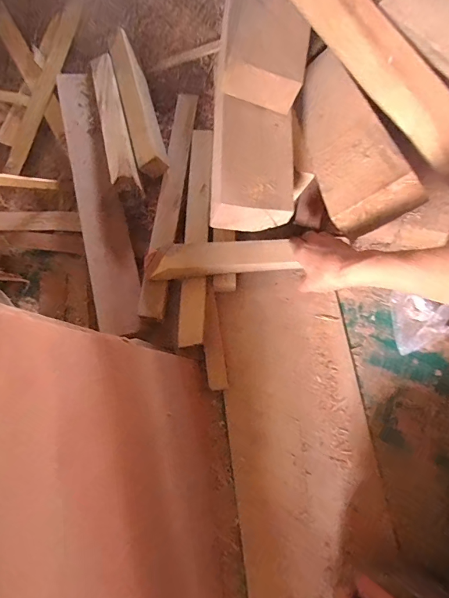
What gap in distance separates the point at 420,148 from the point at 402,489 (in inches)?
20.57

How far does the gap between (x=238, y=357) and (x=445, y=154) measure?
44.1cm

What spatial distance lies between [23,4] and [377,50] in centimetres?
81.0

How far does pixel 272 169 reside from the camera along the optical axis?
1.991 feet

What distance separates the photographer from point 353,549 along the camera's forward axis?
0.581 meters

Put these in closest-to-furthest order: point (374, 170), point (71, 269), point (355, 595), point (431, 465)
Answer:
point (355, 595) < point (374, 170) < point (431, 465) < point (71, 269)

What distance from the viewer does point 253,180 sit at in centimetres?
59.2

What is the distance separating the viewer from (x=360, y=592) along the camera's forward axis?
0.466m

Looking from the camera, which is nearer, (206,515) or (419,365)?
(206,515)

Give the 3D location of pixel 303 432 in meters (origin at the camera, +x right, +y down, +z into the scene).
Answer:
(0.130, 0.220, 0.644)

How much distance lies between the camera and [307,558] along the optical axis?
586mm

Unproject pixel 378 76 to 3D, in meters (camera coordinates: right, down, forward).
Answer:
(0.231, -0.334, 0.588)

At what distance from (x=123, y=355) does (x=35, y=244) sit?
1.266 ft

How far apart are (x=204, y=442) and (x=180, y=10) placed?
2.950 ft

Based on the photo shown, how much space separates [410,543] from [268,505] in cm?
21.4

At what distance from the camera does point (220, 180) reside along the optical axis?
577 mm

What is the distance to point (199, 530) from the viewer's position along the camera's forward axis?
579 mm

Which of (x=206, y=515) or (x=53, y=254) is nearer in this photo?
(x=206, y=515)

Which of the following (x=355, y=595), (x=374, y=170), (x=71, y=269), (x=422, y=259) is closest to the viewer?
(x=422, y=259)

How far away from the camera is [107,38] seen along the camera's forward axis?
2.820 feet

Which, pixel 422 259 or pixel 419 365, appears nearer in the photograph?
pixel 422 259

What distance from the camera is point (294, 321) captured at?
0.706 m

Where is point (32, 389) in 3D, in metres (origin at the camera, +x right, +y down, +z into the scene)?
(-0.190, 0.090, 0.390)
